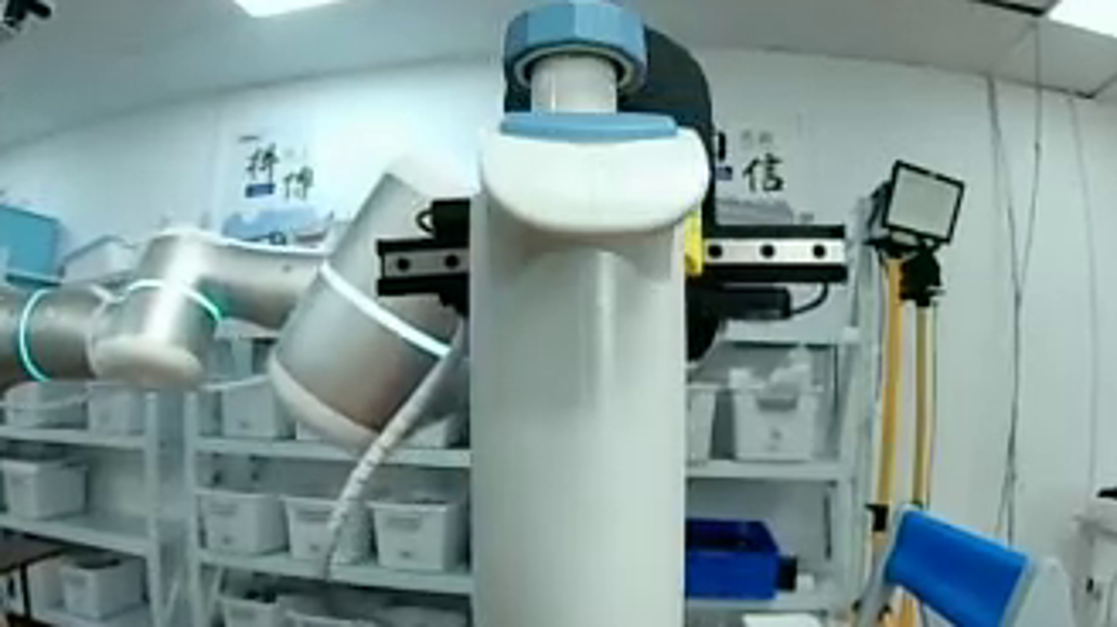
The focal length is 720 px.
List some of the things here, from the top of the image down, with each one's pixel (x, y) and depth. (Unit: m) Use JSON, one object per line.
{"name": "white plastic bin", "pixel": [703, 396], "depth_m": 2.112}
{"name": "white plastic bin", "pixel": [250, 410], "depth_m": 2.436}
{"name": "white plastic bin", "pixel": [778, 417], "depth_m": 2.108}
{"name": "white plastic bin", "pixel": [28, 488], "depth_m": 2.511}
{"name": "white plastic bin", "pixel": [304, 516], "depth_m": 2.356}
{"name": "white plastic bin", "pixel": [233, 523], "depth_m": 2.369}
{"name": "white plastic bin", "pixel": [420, 533], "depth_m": 2.330}
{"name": "blue plastic bin", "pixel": [737, 560], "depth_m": 2.105}
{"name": "white plastic bin", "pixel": [100, 587], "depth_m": 2.574}

